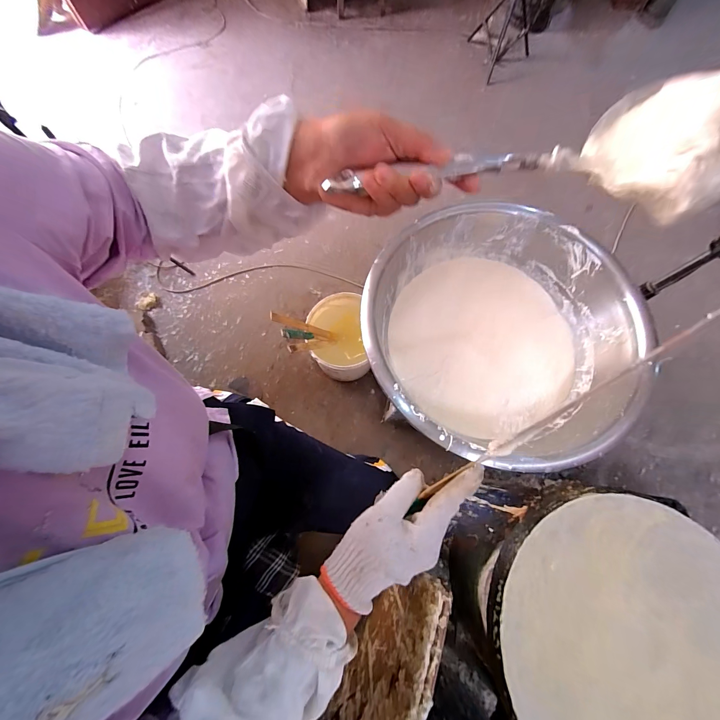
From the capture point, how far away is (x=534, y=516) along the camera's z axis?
488 mm

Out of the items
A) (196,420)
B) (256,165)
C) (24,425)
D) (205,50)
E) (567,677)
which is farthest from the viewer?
(205,50)

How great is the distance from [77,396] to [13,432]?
0.100ft

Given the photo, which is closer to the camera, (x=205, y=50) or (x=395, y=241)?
(x=395, y=241)

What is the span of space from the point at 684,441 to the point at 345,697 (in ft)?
4.53

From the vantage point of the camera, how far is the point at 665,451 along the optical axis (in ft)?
3.78

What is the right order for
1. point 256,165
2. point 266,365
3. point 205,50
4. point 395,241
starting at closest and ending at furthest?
point 256,165, point 395,241, point 266,365, point 205,50

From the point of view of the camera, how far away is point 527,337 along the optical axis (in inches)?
31.45

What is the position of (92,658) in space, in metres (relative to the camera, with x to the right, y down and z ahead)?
(-0.133, 0.148, 0.157)

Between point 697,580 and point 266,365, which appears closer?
point 697,580

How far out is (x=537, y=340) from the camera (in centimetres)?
80.0

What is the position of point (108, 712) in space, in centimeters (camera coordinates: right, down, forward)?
(-13.6, 19.0, 17.0)

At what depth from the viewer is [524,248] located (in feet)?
2.70

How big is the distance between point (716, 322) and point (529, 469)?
1.47 meters

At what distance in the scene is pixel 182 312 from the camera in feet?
4.26

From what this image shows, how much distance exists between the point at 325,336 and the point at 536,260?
0.64 metres

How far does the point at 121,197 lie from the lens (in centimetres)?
28.3

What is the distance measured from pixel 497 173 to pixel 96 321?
0.34m

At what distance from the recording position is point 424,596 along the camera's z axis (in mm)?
548

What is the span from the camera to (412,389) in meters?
0.74

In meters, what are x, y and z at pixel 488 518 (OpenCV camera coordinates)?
(0.251, 0.308, 0.614)

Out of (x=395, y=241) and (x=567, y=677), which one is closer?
(x=567, y=677)

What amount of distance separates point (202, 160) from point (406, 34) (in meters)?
2.63
